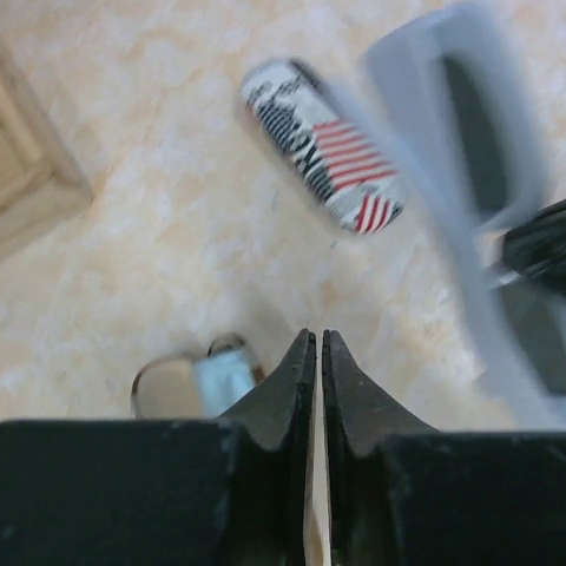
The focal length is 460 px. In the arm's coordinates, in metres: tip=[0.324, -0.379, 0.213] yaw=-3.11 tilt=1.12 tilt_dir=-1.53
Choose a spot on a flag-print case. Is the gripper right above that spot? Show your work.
Flag-print case: at (341, 165)
Spot straight below the gripper: (328, 376)
Offset right in the image ~ 0.011 m
Offset up in the image ~ 0.145 m
Image right, in the arm's axes = (cos(yaw), sin(yaw)) = (cos(-3.11), sin(-3.11)) = (-1.000, -0.032)
Image up, in the arm's axes = (-sin(yaw), cos(yaw)) = (0.032, -1.000)
Move = offset right * image right + offset up * image up = 0.011 * (-1.000, -0.032) + 0.145 * (0.032, -1.000) = (-0.006, -0.145) m
New position = tip + move = (0.324, -0.379) + (-0.006, -0.145) = (0.318, -0.524) m
Distance to move = sqrt((-0.006)**2 + (-0.145)**2) = 0.145 m
Lined up (within 0.02 m)? 0.145 >= 0.02, so no
